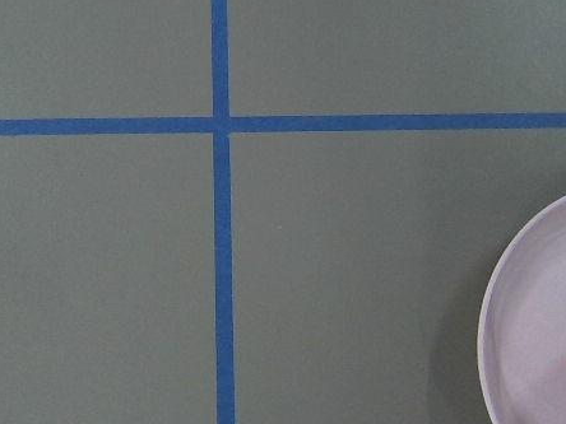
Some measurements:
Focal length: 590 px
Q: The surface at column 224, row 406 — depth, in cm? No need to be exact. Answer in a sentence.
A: From where the picture was taken, the surface at column 224, row 406 is about 34 centimeters away.
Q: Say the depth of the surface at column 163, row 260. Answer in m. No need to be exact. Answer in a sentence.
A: Along the camera's viewing axis, the surface at column 163, row 260 is 0.36 meters out.
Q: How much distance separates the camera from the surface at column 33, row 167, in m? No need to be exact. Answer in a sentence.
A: The distance from the camera to the surface at column 33, row 167 is 0.36 meters.
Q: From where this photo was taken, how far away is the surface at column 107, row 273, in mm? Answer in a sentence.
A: Looking through the camera, the surface at column 107, row 273 is about 353 millimeters away.
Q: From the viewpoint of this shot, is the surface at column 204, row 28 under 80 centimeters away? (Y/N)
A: Y
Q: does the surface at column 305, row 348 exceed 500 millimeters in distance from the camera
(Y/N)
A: N
